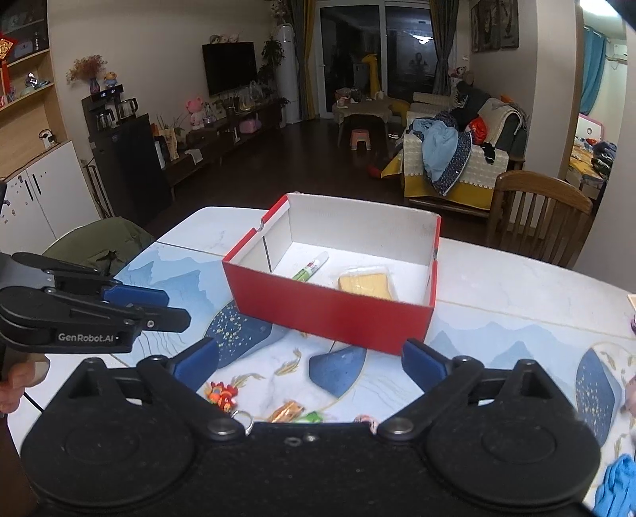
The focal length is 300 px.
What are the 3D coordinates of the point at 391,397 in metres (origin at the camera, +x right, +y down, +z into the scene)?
(0.099, 0.157, 0.338)

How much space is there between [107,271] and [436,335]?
863 millimetres

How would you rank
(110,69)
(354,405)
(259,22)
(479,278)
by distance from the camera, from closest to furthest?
(354,405), (479,278), (110,69), (259,22)

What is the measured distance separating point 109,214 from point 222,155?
5.395 feet

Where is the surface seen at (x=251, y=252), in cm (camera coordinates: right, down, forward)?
(-9.5, -3.0, 45.2)

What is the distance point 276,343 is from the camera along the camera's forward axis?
0.417m

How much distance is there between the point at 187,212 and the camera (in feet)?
7.585

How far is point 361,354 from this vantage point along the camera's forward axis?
1.281 feet

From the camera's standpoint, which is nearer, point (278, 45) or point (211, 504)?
point (211, 504)

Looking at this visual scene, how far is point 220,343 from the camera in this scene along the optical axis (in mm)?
421

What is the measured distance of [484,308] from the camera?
42.7cm

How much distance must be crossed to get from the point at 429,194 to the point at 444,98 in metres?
2.720

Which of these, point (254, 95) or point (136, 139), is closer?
point (136, 139)

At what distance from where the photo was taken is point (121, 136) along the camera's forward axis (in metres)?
1.761

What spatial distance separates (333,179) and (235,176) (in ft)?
3.306

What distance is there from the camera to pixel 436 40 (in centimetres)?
308.4

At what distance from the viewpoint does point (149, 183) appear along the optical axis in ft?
7.116

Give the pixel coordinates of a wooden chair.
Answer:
(536, 215)
